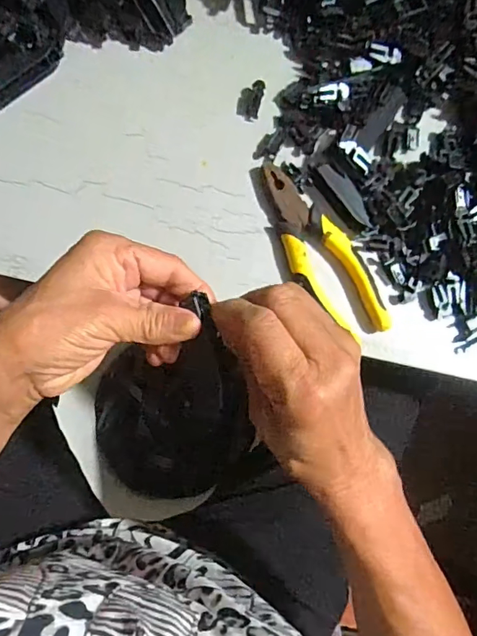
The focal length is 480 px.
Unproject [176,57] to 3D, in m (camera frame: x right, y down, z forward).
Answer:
(-0.052, -0.218, 0.407)

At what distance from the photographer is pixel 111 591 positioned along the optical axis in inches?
9.00

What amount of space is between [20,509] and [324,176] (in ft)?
1.328

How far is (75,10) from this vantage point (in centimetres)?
37.1

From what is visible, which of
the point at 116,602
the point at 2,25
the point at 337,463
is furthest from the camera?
the point at 2,25

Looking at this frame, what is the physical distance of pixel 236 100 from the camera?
405mm

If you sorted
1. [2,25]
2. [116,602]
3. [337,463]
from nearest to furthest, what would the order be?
[116,602] < [337,463] < [2,25]

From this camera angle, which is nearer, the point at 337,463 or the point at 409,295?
the point at 337,463

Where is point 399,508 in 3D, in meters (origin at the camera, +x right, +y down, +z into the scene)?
(0.093, 0.110, 0.280)

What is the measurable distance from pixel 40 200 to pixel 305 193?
209mm

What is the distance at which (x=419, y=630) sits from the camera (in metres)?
0.271

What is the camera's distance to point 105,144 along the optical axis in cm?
38.9

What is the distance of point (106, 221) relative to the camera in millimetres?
378

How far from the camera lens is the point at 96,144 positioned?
1.275 ft

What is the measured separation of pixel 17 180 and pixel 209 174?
15.1 centimetres

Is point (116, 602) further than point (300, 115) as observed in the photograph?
No

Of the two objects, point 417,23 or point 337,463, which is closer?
point 337,463

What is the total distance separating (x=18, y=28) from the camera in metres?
0.367

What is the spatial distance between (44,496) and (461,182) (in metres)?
0.471

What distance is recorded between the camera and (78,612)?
0.676 ft

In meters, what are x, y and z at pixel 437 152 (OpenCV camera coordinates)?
(0.161, -0.134, 0.392)

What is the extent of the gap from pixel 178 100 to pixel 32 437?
34.2 cm

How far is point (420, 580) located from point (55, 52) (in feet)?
1.477
